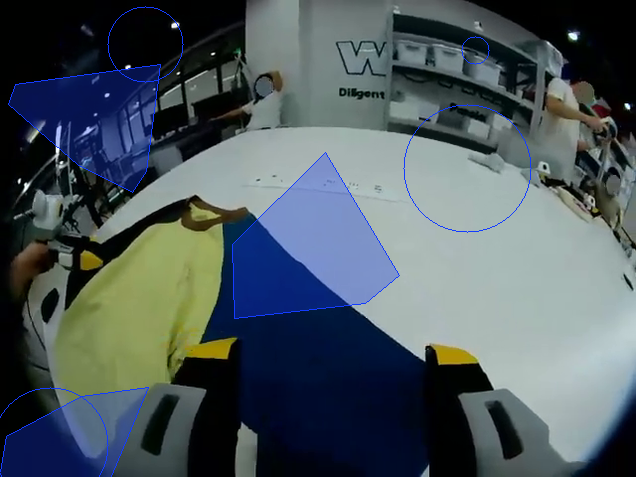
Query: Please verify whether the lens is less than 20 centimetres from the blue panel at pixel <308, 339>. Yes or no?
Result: yes
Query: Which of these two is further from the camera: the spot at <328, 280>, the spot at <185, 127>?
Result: spot at <185, 127>
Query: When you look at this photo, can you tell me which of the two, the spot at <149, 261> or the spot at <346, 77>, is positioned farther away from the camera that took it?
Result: spot at <346, 77>
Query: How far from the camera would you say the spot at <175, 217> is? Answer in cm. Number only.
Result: 29.1
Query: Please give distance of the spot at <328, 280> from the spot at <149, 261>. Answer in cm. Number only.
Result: 25.1
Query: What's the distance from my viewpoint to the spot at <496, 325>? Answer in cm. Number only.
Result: 14.7
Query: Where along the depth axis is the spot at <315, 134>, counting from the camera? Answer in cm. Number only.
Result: 69.2
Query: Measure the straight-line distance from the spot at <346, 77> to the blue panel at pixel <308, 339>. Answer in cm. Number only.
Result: 263.4
